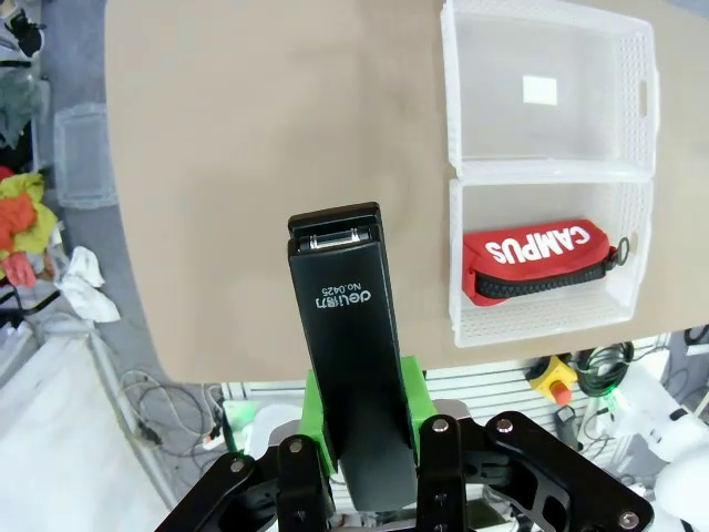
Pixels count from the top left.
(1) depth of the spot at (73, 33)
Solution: That's 105.0 centimetres.
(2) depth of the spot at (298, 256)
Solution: That's 11.3 centimetres.
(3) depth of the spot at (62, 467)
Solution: That's 114.9 centimetres.
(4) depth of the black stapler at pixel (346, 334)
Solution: That's 11.8 centimetres.
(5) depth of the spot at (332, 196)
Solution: That's 49.5 centimetres.
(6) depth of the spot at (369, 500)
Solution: That's 13.8 centimetres.
